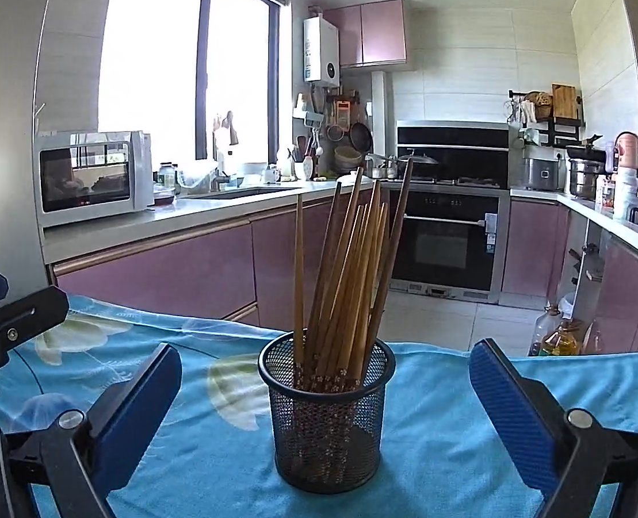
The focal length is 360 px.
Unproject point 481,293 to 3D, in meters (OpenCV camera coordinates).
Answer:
(1.122, 0.244, 2.254)

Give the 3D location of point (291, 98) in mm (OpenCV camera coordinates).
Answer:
(-197, -1154, 2350)

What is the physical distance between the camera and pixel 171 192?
4.272 ft

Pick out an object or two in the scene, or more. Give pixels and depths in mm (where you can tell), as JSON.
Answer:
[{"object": "blue floral tablecloth", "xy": [436, 499], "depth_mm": 199}, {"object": "black mesh holder", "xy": [327, 425]}]

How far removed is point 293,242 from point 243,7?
173.6 cm

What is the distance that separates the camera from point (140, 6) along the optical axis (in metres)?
1.24

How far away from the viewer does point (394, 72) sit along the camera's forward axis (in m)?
2.65

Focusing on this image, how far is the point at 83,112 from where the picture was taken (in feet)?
3.53

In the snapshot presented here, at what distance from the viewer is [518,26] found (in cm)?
203.5

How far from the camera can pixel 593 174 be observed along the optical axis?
1472 mm

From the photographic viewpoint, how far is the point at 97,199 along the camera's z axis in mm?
859

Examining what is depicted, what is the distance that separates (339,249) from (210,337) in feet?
0.81

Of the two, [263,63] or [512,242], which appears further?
[263,63]

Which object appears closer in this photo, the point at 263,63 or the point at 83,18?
the point at 83,18

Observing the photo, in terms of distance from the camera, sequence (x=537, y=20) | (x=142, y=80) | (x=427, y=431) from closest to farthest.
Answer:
1. (x=427, y=431)
2. (x=142, y=80)
3. (x=537, y=20)

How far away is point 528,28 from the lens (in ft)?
6.56

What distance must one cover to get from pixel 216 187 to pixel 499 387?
5.769 ft

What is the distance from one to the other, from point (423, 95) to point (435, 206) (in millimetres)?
1046
